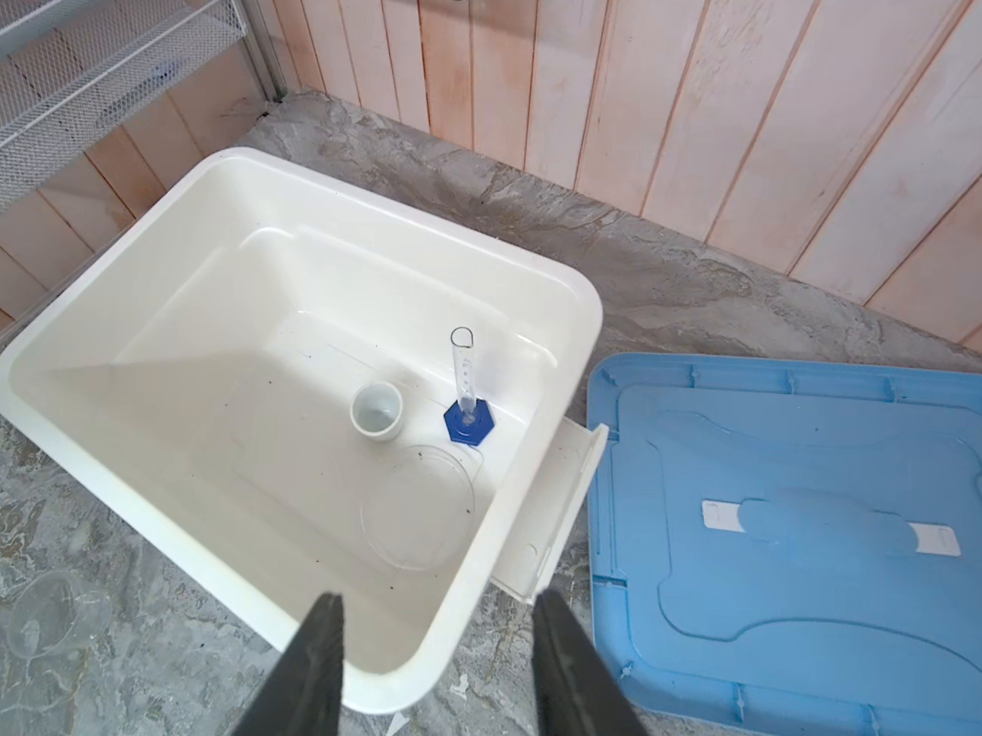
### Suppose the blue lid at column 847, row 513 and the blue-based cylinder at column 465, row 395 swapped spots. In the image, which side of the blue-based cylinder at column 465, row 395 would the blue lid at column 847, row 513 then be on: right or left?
left

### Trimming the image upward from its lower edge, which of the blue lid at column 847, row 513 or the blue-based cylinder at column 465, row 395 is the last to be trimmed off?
the blue-based cylinder

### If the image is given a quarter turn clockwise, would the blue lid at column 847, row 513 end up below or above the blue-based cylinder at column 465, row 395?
below

